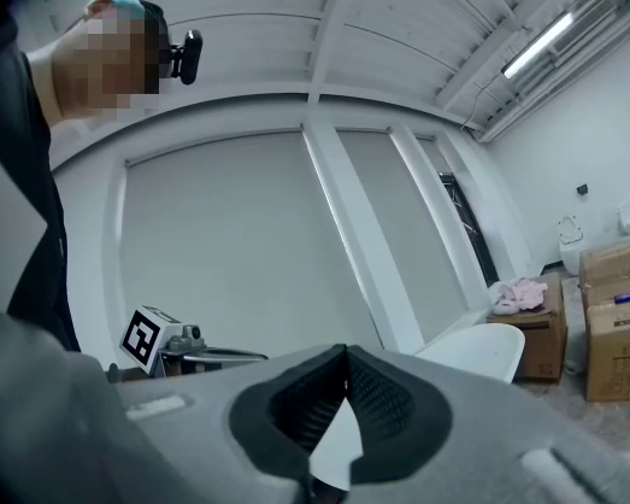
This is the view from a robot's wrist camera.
Could you tell me how far apart the spot at <347, 251> and the spot at <461, 194> really are? Measure in metres. Leave out the unit. -> 1.95
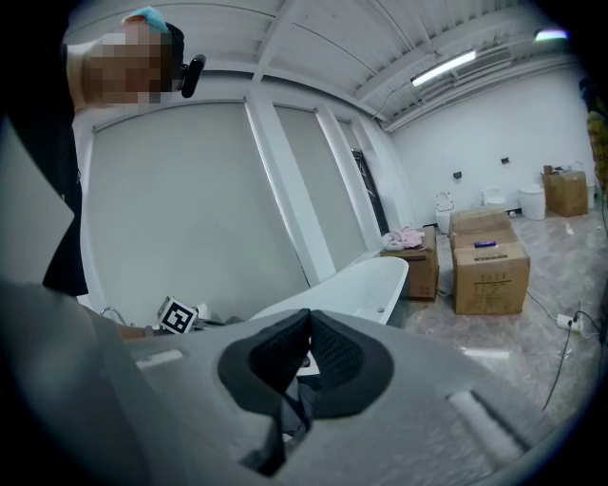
Could you tell me how far apart the spot at <394, 256> and the spot at <330, 195> really are? Measure in metres. Leave out the unit. -> 0.97
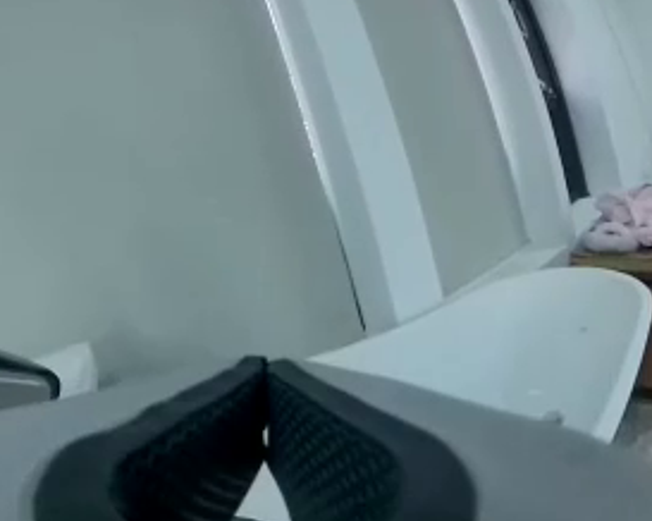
Could you tell me how far apart the spot at <80, 158> and the spot at <10, 1> really are? Measure in metres. Leave out the unit. -> 0.57
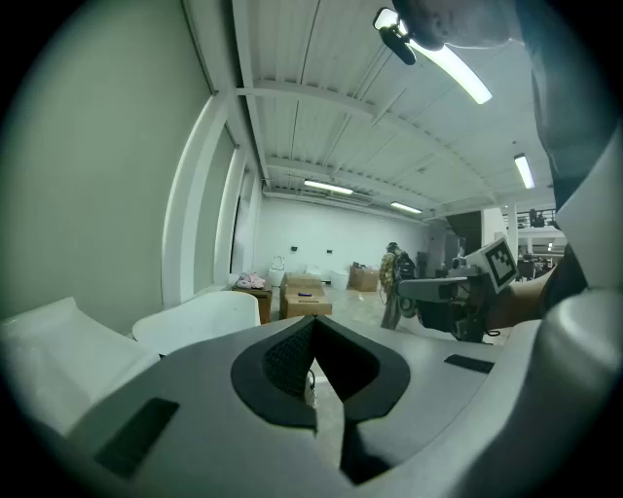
Could you tell me how far apart the spot at <228, 200> and the spot at <434, 181> really are? Measure in metres. Leave out the unit. -> 4.27
